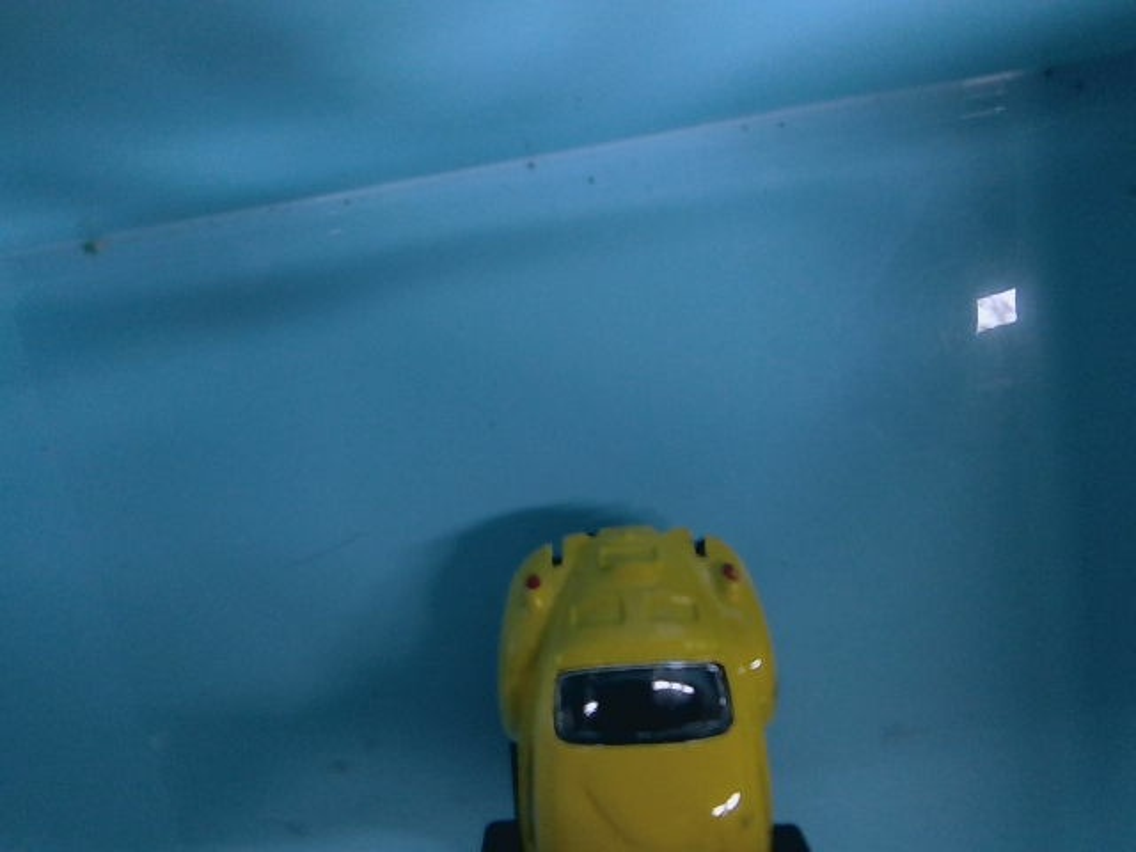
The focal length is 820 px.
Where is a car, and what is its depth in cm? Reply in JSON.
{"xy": [636, 684], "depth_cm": 11.8}
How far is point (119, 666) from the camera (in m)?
0.170
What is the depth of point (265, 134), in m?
0.135
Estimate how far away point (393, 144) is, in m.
0.144
